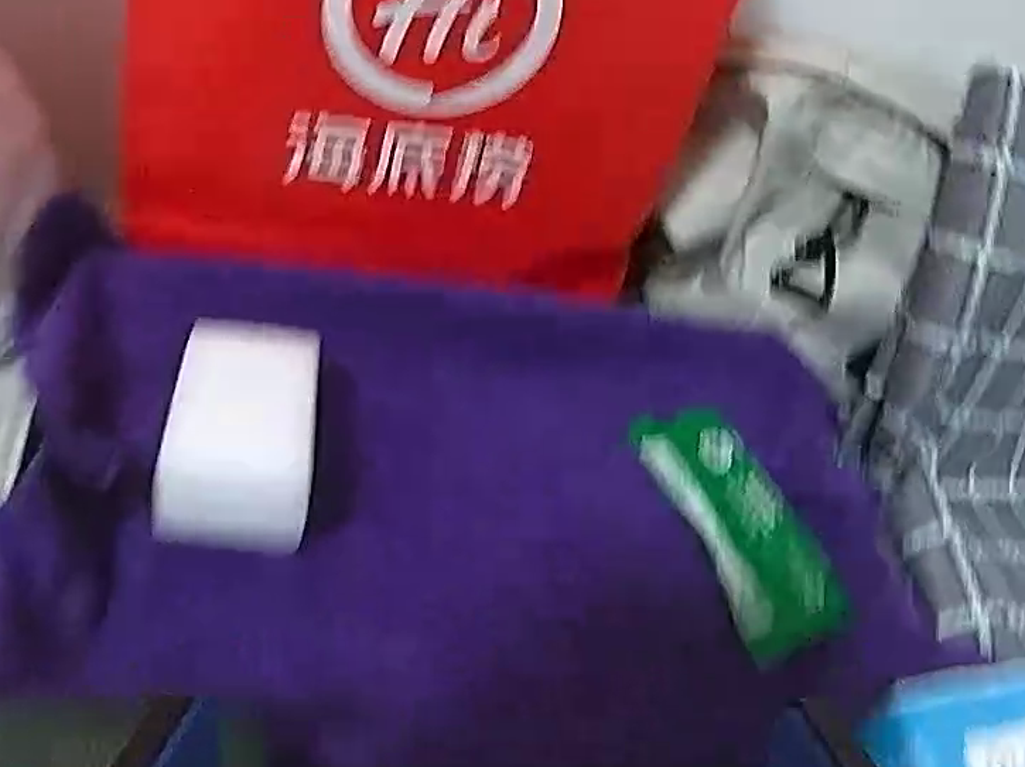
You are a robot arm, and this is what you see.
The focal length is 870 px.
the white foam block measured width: 5 centimetres
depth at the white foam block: 27 centimetres
